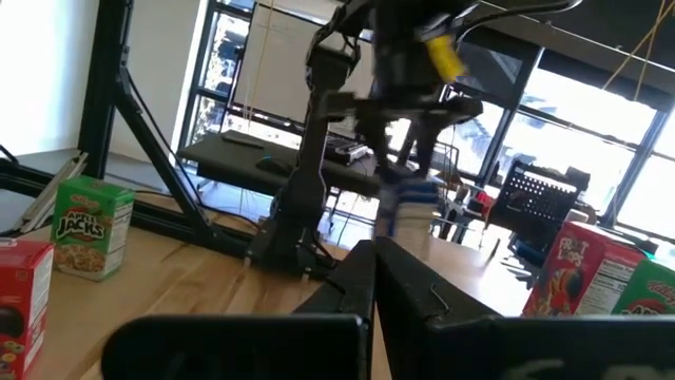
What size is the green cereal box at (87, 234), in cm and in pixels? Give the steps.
Real size ≈ 12.6 cm
Opposite edges: (80, 275), (98, 180)
Size in the image = √((98 - 80)² + (275 - 180)²) = 97 px
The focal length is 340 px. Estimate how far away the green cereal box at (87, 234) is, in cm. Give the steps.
Depth = focal length · real size / size in the image = 340 · 12.6 / 97 = 44.2 cm
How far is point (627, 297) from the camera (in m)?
0.295
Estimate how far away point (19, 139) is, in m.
2.642
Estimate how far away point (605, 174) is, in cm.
365.7
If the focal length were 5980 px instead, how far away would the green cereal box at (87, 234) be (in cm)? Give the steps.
Depth = focal length · real size / size in the image = 5980 · 12.6 / 97 = 776.8 cm
